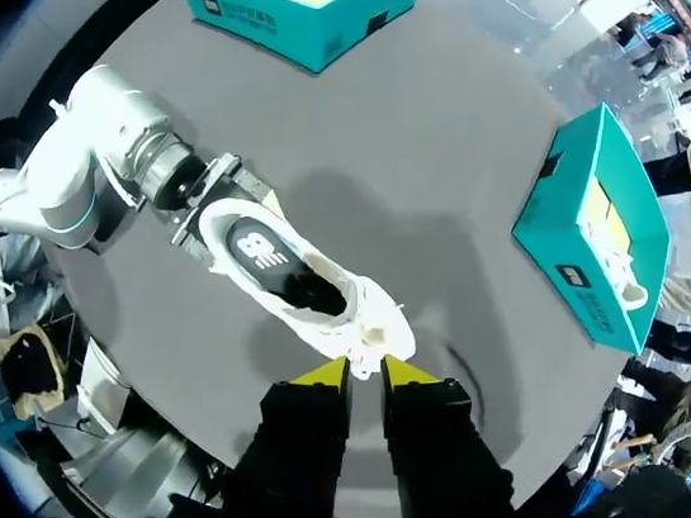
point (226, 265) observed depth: 0.27 meters
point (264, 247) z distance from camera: 0.31 meters
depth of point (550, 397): 0.37 meters
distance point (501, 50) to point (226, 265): 0.65 meters
